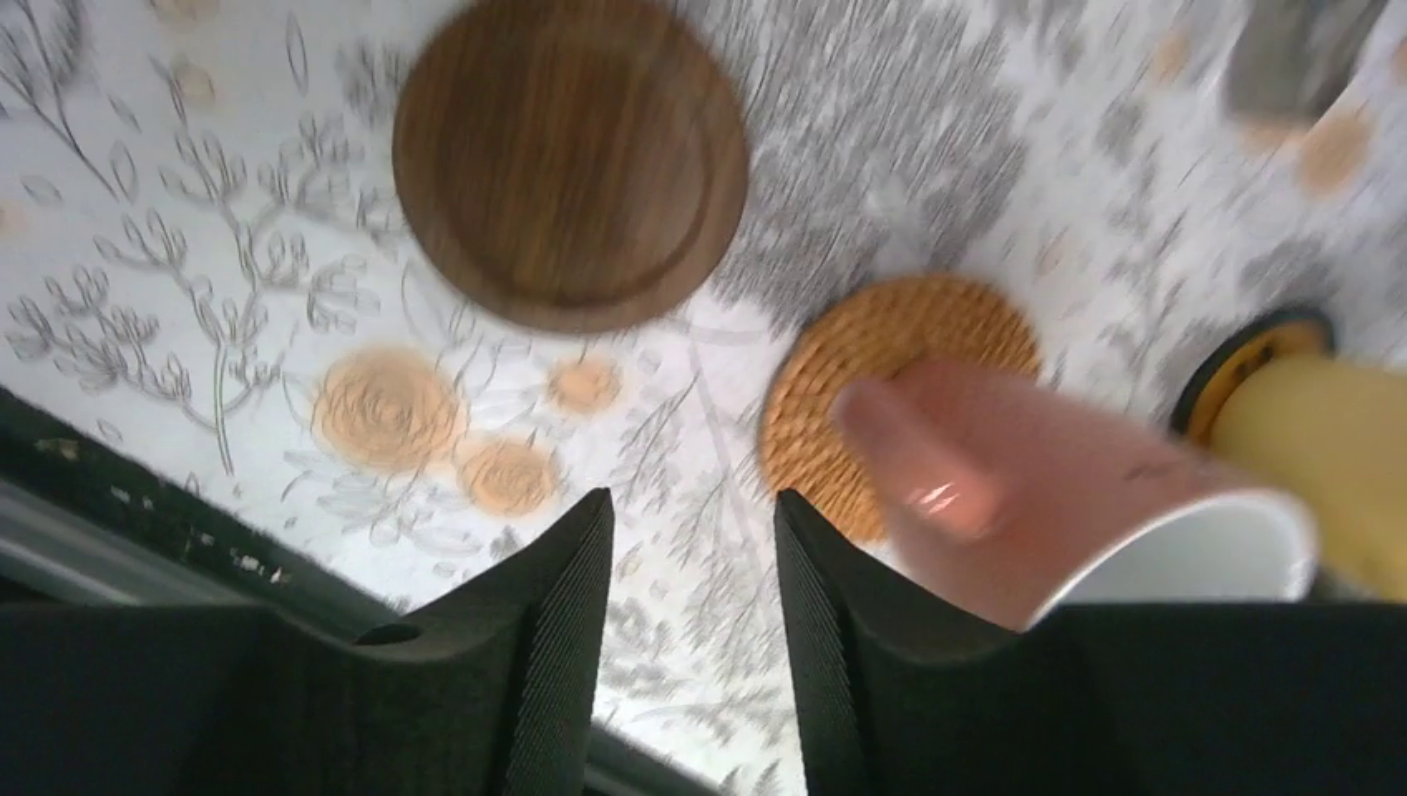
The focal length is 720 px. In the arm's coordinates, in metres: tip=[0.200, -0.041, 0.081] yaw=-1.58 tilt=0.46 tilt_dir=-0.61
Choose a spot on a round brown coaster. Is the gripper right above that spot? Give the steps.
Round brown coaster: at (569, 148)
Where the gripper would land: (629, 350)
Offset right in the picture ≈ -0.014 m
Offset up in the picture ≈ 0.059 m
Picture right, in the arm's axes = (cos(yaw), sin(yaw)) = (cos(-1.58), sin(-1.58)) = (-0.009, -1.000)
Picture up, in the arm's axes = (-sin(yaw), cos(yaw)) = (1.000, -0.009)
Move = offset right × picture right + offset up × picture up = -0.014 × (-0.009, -1.000) + 0.059 × (1.000, -0.009) = (0.059, 0.013) m
Target = tip + move = (0.200, -0.041) + (0.059, 0.013) = (0.259, -0.028) m
Length of the move = √(0.059² + 0.013²) = 0.060 m
Lined up (within 0.02 m)? 0.060 ≥ 0.02, so no
